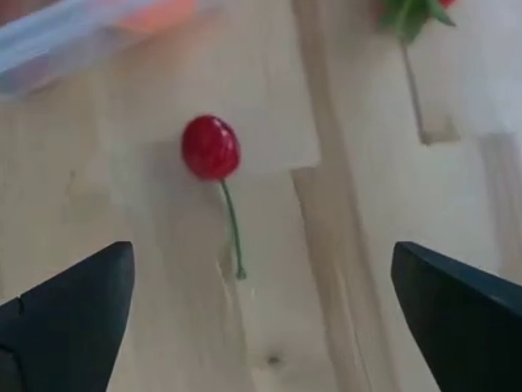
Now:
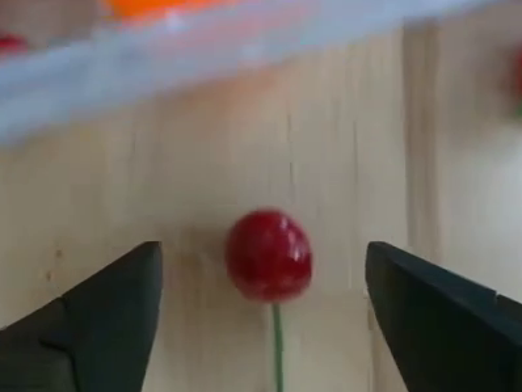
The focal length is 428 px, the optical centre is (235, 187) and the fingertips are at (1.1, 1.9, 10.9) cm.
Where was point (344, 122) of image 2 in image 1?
[257, 57]
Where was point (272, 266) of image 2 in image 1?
[213, 155]
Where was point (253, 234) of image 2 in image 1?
[197, 134]
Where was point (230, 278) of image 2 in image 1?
[187, 168]
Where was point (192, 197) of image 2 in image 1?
[156, 123]
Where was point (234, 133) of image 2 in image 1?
[179, 74]
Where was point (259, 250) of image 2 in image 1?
[202, 145]
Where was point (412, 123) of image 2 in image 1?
[306, 51]
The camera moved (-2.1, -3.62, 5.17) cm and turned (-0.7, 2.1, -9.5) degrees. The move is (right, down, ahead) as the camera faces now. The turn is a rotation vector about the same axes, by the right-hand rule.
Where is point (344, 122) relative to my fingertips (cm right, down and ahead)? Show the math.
In image 1: (257, 57)
Lens distortion: small
Corrected for the turn = (257, 57) rotated by (0.7, -2.1, 9.5) degrees = (263, 56)
Disparity in x = 263 - 344 = -81 px
Pixels from centre = 263 - 235 = 28 px
Depth = (focal length * move right - pixels from centre * move ahead) / disparity = (428 * (-2.1) - 28 * 5.17) / (-81) = (-898.8 - 144.76) / (-81) = -1043.56 / (-81) = 12.9 cm
Right of the camera = (x - centre x) * depth / focal length = (344 - 235) * 12.9 / 428 = 3.3 cm
Down from the camera = (y - centre y) * depth / focal length = (122 - 187) * 12.9 / 428 = -2.0 cm
Offset = (right, down, depth) - fingertips = (3.3, -2.0, 12.9) - (1.1, 1.9, 10.9) = (2.2, -3.9, 2.0) cm
If I closed now, would that point be between the fingertips? no
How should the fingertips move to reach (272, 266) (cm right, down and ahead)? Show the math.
In image 1: (213, 155)
Lens distortion: small
Corrected for the turn = (213, 155) rotated by (0.7, -2.1, 9.5) degrees = (203, 145)
Disparity in y = 145 - 266 = -121 px
Pixels from centre = 145 - 187 = -42 px
Depth = (focal length * move down - pixels from centre * move ahead) / disparity = (428 * (-3.62) - (-42) * 5.17) / (-121) = (-1549.36 - (-217.14)) / (-121) = -1332.22 / (-121) = 11.0 cm
Right of the camera = (x - centre x) * depth / focal length = (272 - 235) * 11.0 / 428 = 1.0 cm
Down from the camera = (y - centre y) * depth / focal length = (266 - 187) * 11.0 / 428 = 2.0 cm
Offset = (right, down, depth) - fingertips = (1.0, 2.0, 11.0) - (1.1, 1.9, 10.9) = (-0.1, 0.1, 0.1) cm
If I closed now, would that point be between the fingertips? yes
